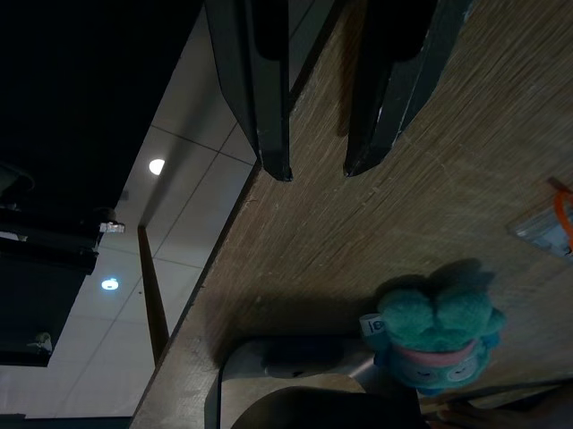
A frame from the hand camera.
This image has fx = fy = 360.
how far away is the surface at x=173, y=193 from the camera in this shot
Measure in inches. about 42.0 in
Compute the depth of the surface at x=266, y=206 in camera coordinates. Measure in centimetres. about 15.5 cm
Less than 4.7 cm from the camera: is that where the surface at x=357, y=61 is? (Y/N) N
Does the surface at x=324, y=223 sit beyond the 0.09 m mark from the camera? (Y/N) Y
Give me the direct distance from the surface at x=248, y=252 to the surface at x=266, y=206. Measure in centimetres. about 3.5 cm
